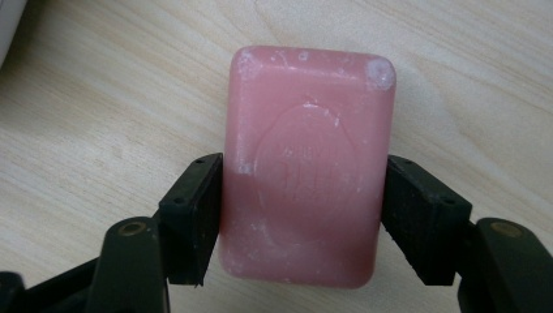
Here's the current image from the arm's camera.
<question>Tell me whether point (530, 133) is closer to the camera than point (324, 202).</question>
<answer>no</answer>
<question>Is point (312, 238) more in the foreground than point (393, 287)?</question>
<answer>yes</answer>
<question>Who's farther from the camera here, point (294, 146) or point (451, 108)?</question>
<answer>point (451, 108)</answer>
